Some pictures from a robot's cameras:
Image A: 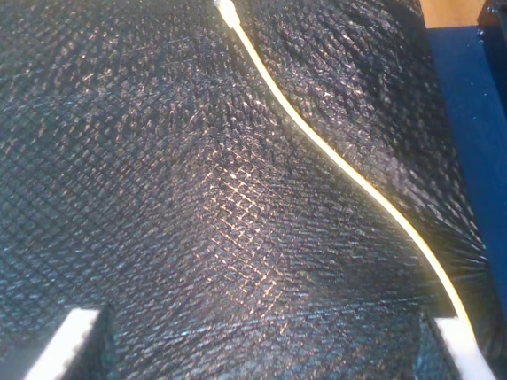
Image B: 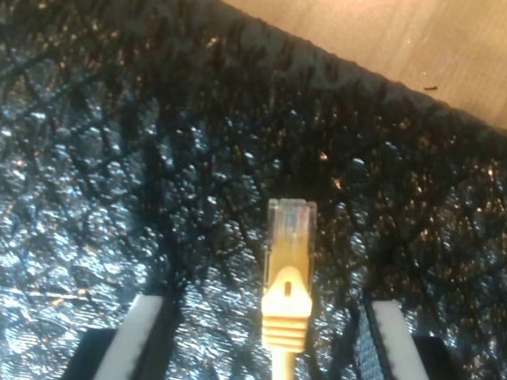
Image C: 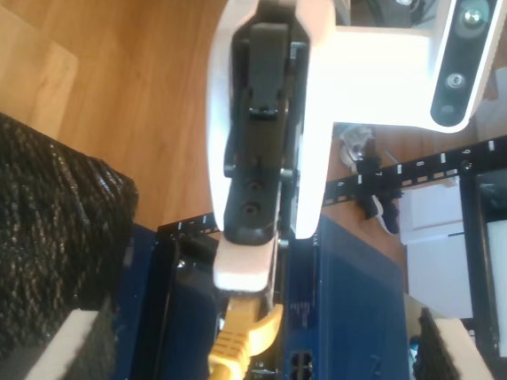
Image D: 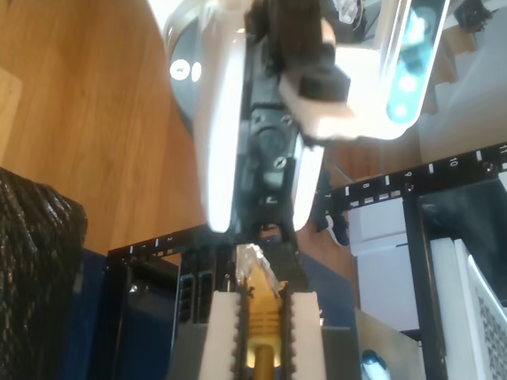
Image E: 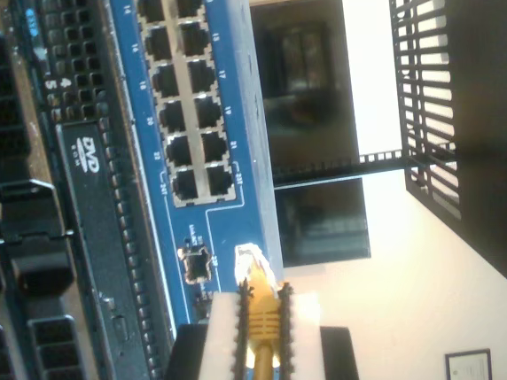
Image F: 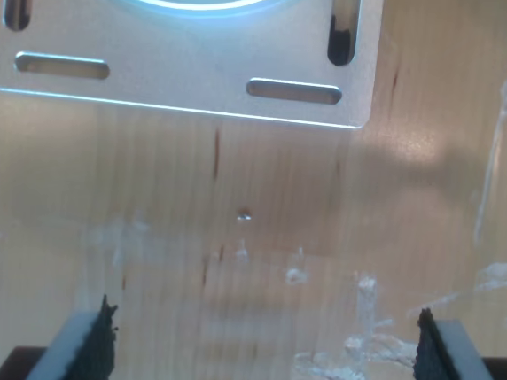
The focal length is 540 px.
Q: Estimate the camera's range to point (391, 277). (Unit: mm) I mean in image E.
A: Depth: 2924 mm.
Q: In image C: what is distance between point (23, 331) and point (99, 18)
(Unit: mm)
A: Roughly 1625 mm in a straight line.
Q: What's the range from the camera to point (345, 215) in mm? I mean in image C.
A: Roughly 3161 mm from the viewpoint.
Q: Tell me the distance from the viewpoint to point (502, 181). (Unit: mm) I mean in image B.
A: Its depth is about 138 mm.
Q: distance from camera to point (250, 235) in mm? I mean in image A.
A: Somewhere near 435 mm.
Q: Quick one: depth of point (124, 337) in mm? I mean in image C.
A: Maybe 677 mm.
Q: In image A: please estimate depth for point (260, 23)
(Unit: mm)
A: 517 mm, roughly.
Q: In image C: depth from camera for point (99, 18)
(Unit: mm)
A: Depth: 1934 mm.
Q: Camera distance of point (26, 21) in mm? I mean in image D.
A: Roughly 1854 mm.
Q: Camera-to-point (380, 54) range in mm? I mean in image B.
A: The camera is 138 mm from point (380, 54).
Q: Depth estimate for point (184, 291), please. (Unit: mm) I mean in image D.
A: 621 mm from the camera.
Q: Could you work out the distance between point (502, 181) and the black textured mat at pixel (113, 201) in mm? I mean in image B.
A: I'd say 99 mm.
